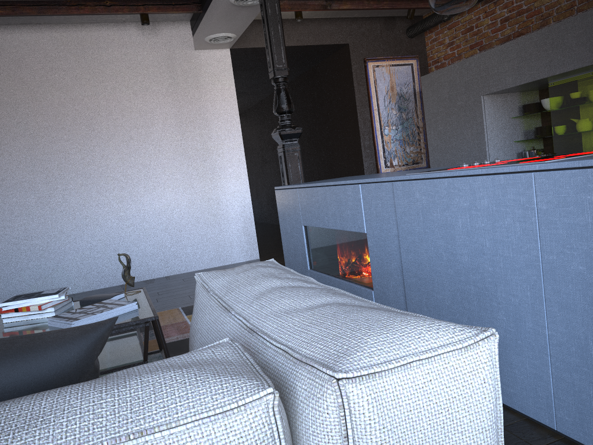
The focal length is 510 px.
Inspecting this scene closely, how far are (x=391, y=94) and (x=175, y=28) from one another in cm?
272

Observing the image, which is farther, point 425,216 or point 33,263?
point 33,263

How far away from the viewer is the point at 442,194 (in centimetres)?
194

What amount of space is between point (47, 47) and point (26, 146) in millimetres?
1019

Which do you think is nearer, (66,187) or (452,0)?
(452,0)

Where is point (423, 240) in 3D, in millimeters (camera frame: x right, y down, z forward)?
(521, 61, 2104)

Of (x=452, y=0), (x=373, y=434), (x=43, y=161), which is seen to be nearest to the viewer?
(x=373, y=434)

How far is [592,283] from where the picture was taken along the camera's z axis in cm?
138

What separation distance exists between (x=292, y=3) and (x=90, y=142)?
2549 millimetres

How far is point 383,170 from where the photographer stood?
6.48 meters

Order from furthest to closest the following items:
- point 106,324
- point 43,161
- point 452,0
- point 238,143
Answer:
point 238,143 > point 43,161 > point 452,0 > point 106,324

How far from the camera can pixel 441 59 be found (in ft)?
21.1

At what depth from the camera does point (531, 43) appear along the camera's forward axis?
4.26m

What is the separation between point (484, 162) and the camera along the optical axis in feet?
7.62

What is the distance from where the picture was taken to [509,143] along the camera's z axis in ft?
16.5

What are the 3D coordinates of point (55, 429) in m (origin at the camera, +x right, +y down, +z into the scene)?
(-0.28, 0.23, 0.59)

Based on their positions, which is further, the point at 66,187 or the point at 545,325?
the point at 66,187

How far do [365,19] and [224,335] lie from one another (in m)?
6.06

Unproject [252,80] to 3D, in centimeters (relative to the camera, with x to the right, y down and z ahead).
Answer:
(-66, -221, 778)

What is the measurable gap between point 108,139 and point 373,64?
10.8 feet

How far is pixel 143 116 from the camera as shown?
5.50 metres

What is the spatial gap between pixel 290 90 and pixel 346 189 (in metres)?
6.02

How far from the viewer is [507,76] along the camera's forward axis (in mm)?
4557
